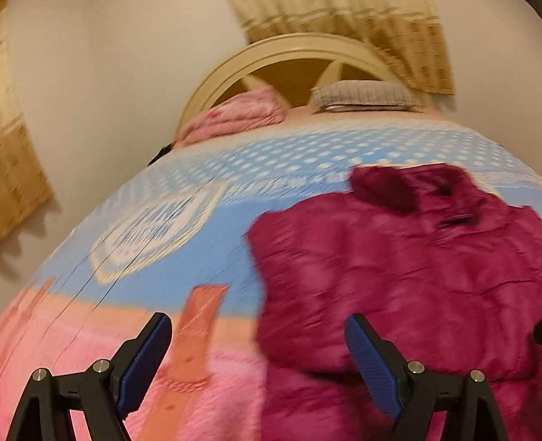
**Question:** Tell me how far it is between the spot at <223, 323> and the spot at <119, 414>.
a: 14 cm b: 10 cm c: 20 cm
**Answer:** c

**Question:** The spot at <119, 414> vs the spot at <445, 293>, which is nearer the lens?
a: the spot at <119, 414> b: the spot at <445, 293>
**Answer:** a

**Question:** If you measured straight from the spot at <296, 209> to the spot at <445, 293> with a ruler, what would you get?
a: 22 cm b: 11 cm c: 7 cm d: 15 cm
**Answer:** a

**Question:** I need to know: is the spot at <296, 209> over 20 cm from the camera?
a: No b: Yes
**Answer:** b

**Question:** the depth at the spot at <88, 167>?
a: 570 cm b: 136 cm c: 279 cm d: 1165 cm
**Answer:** b

